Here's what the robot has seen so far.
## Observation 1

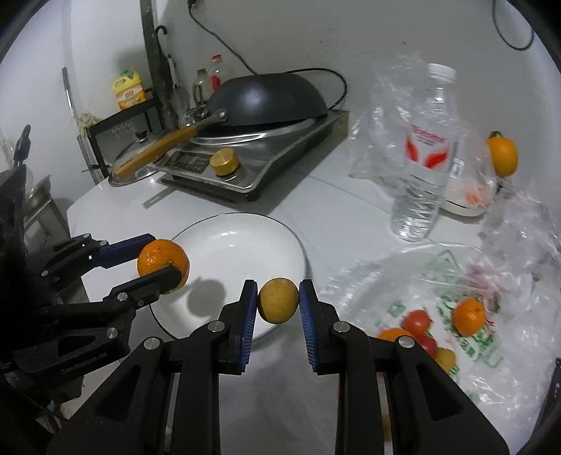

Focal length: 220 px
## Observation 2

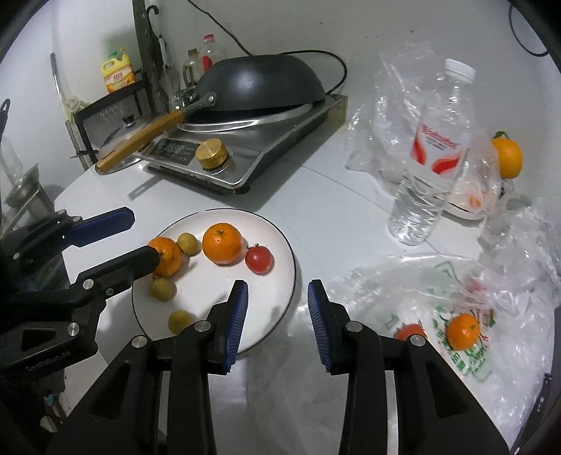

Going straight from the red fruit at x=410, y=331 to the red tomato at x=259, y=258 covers 0.17m.
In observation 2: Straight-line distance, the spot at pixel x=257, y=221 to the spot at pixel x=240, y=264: 0.05m.
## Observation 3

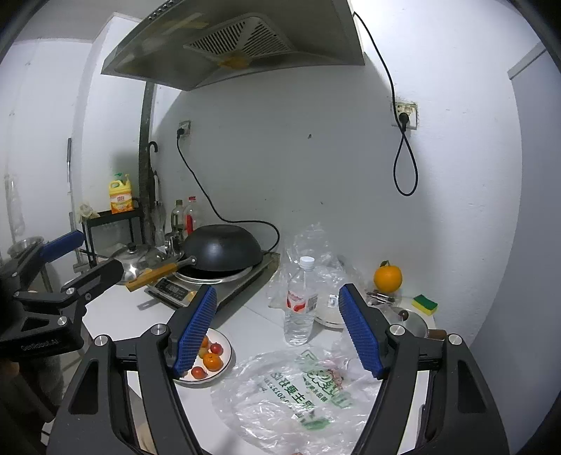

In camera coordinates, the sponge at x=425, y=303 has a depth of 0.59m.
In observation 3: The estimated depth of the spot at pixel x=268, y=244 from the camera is 0.88m.
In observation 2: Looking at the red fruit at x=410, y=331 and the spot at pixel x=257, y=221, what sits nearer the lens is the red fruit at x=410, y=331.
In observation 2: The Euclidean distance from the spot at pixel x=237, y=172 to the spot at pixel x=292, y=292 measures 0.15m.
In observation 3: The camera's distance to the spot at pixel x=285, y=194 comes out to 0.81m.
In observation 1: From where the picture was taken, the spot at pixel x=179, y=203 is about 0.38m away.
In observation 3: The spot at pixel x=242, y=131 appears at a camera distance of 0.84m.
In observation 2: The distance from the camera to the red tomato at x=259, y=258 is 0.21m.
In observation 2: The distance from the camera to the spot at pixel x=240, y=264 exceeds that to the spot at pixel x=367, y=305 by 0.05m.
